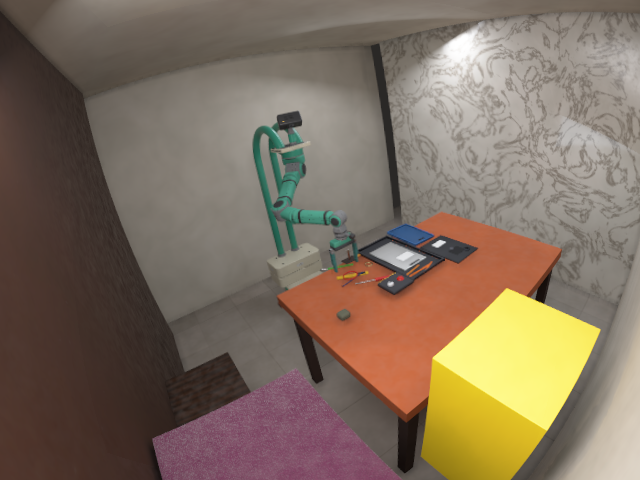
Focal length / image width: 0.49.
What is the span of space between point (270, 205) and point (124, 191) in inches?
51.04

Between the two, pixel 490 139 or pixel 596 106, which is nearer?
pixel 596 106

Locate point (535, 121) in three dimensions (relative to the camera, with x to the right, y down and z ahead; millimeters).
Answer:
(1722, -947, 1982)

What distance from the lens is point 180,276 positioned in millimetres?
2803

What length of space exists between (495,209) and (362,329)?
2.090m

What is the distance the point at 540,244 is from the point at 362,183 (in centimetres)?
233.3

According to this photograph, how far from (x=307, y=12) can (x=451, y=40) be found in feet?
4.996

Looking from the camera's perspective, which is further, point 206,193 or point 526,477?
point 206,193

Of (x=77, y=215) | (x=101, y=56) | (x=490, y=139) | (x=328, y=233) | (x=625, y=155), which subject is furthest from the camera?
(x=328, y=233)

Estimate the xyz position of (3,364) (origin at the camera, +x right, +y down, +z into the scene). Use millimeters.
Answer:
(-474, 187, 272)

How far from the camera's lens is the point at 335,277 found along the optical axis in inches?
70.09

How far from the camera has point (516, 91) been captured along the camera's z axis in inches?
79.11

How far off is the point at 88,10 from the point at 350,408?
7.663 ft

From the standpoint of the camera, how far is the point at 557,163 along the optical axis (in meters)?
1.954

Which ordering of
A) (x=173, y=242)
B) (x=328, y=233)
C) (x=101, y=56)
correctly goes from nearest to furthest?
(x=101, y=56) → (x=173, y=242) → (x=328, y=233)

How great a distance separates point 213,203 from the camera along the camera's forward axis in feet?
9.177

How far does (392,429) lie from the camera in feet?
5.035

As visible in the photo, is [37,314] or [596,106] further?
[596,106]

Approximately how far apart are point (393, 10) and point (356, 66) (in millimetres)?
1535

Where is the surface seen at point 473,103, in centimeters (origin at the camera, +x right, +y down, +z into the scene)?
(137.8, -122.5, 241.2)

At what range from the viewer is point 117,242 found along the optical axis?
5.693 ft

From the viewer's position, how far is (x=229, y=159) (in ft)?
9.056

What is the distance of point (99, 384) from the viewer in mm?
609
